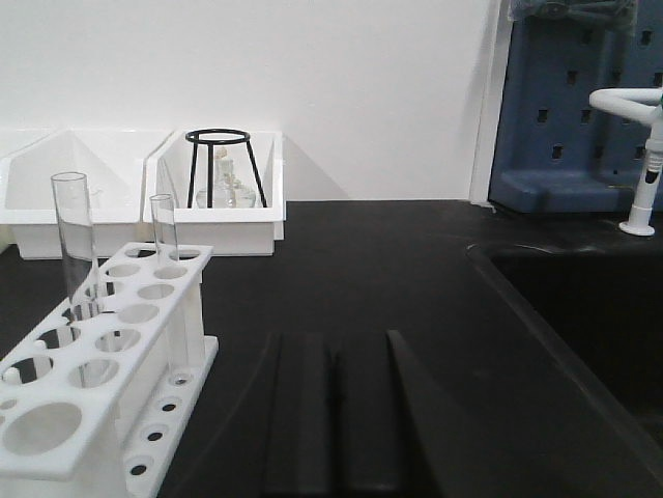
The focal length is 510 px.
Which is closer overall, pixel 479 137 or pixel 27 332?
pixel 27 332

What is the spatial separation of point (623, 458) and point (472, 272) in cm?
27.5

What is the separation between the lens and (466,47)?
2.499ft

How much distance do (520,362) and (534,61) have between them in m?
0.492

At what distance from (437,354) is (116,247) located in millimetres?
384

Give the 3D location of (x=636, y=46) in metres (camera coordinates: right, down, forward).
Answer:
(0.445, -0.272, 0.756)

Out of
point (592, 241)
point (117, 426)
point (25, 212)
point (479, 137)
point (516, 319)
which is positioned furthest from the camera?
point (479, 137)

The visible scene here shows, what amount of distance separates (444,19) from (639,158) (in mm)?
387

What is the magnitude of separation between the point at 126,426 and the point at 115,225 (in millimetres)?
309

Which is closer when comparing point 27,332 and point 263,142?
point 27,332

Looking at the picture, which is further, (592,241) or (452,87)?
(452,87)

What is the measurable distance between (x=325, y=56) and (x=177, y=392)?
0.537 m

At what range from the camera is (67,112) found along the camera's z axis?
742mm

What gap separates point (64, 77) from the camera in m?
0.723

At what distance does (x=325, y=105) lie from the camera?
2.536ft

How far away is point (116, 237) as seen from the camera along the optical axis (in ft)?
1.945

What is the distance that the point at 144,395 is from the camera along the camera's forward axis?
0.352 metres

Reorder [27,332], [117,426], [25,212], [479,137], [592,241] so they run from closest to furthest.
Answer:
1. [117,426]
2. [27,332]
3. [25,212]
4. [592,241]
5. [479,137]

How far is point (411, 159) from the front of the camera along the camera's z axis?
2.683 feet

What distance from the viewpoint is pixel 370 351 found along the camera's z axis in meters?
0.104

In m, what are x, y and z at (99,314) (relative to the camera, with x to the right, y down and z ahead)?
(-0.138, 0.049, 0.309)

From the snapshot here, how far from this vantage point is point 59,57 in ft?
2.339

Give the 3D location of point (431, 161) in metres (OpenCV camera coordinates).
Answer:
(0.160, -0.114, 0.822)
